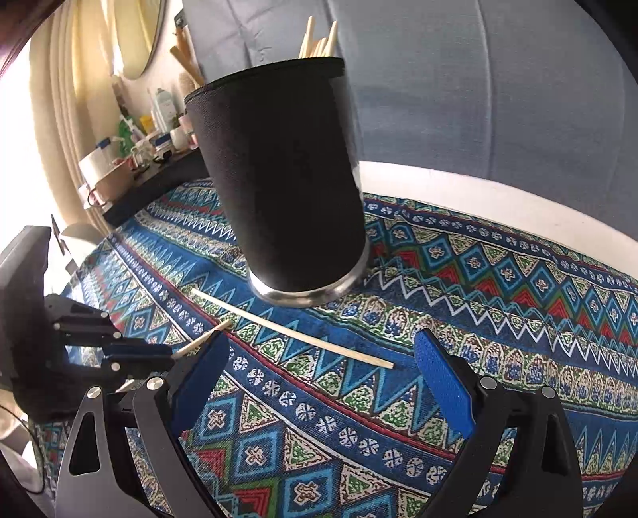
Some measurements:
the spot at pixel (319, 439) depth estimate: 114 millimeters.
the spot at pixel (189, 79) observed depth: 412 millimeters.
the spot at pixel (236, 265) depth from viewpoint: 243 millimeters.
the spot at pixel (191, 221) observed depth: 347 millimeters.
